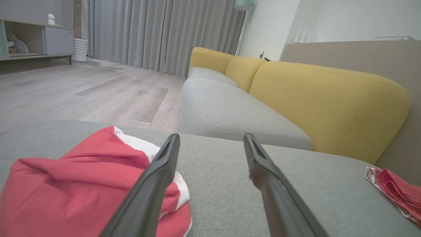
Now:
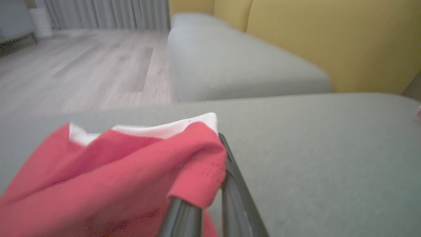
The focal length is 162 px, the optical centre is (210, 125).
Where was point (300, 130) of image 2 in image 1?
hidden
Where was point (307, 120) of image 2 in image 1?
[273, 161]
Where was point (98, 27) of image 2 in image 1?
[126, 63]
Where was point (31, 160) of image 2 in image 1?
[86, 139]
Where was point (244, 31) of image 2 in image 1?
[248, 91]
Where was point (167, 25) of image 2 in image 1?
[184, 74]
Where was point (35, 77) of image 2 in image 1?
[61, 91]
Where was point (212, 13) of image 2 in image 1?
[224, 72]
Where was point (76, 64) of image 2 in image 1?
[100, 88]
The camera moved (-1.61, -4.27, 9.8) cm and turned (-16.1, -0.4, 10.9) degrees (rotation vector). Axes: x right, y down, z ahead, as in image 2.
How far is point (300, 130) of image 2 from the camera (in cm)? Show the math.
Match in image 1: hidden, so can't triangulate
Estimated depth ≈ 24.9 cm
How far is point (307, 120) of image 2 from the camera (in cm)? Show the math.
Match in image 1: (273, 161)
Lens distortion: small
Corrected for the turn = (273, 161) rotated by (16.1, 0.4, -10.9) degrees = (275, 103)
Disparity in x = 275 - 307 = -32 px
Pixels from centre = 275 - 210 = 65 px
Depth = (focal length * move right - pixels from centre * move ahead) / disparity = (162 * (-1.61) - 65 * 9.8) / (-32) = (-260.82 - 637) / (-32) = -897.82 / (-32) = 28.1 cm
